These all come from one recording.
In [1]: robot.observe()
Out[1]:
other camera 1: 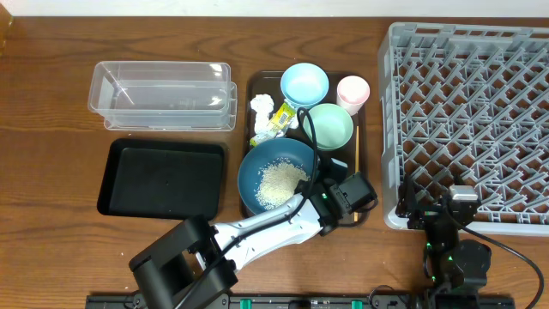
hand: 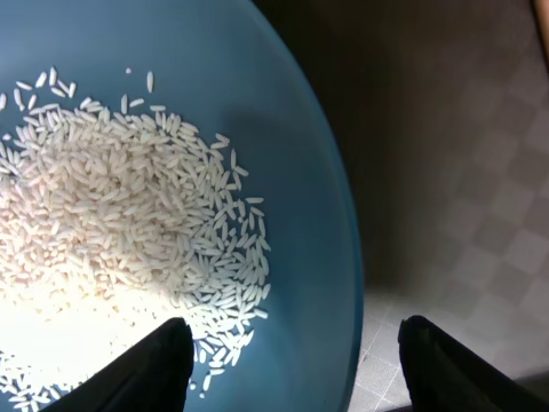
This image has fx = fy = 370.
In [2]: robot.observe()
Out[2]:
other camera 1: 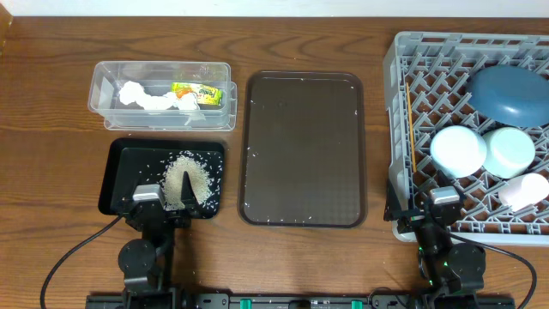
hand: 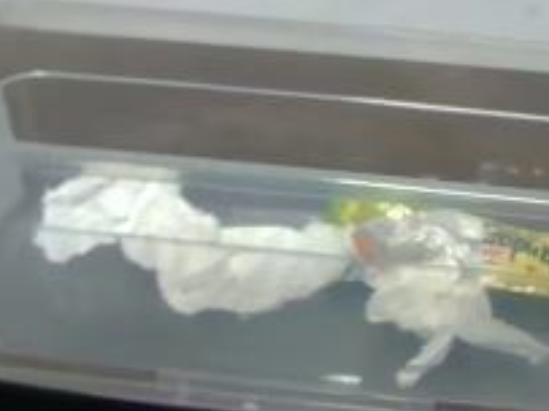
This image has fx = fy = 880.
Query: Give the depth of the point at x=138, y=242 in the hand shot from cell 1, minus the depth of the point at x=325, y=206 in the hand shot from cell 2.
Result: -0.147 m.
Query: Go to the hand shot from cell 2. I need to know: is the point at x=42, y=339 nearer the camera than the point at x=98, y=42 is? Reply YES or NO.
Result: YES.
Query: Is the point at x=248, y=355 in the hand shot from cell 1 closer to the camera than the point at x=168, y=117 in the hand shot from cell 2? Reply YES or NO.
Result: YES.
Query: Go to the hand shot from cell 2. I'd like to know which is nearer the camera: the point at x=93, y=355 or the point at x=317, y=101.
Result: The point at x=93, y=355.
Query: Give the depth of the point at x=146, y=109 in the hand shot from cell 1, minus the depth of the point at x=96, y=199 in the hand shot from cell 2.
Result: -0.174 m.
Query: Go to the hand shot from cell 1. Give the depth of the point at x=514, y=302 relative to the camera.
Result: About 0.120 m.
